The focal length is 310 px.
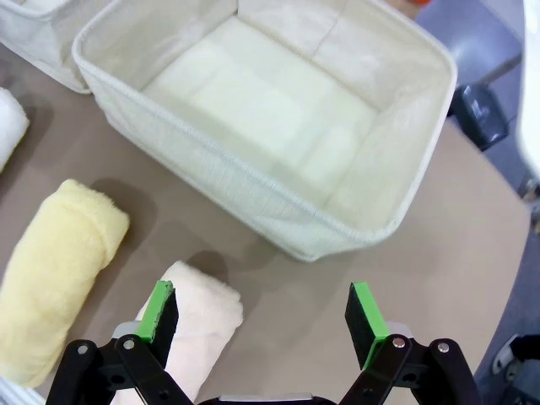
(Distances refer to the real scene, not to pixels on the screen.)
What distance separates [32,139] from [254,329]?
32.3 cm

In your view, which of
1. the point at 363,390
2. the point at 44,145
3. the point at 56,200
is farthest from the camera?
the point at 44,145

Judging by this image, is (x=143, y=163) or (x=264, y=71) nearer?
(x=143, y=163)

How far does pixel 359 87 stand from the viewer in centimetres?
32.6

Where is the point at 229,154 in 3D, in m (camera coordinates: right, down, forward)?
(-0.024, -0.031, 0.178)

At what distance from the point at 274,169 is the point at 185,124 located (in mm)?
141

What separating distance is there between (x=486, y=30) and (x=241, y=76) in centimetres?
221.0

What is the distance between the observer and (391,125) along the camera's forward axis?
28.2cm

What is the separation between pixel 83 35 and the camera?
18.4cm

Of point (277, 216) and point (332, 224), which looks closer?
point (332, 224)

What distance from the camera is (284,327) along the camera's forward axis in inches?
11.24

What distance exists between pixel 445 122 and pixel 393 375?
37.5 cm

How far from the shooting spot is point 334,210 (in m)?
0.281

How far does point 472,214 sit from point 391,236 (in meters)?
0.134

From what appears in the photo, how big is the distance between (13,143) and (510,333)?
1696 mm

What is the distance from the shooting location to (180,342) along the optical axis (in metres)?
0.204

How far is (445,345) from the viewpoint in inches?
3.51

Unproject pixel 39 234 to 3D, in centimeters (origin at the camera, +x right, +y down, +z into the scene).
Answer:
(-18.6, 2.1, 19.6)

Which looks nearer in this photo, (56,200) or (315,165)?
(56,200)

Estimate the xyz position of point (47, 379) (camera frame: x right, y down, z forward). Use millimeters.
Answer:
(-247, 189, 235)

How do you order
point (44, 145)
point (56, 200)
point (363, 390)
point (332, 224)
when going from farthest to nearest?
point (44, 145) → point (56, 200) → point (332, 224) → point (363, 390)

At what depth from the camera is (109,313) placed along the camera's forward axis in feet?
0.856

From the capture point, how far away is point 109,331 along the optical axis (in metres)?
0.258
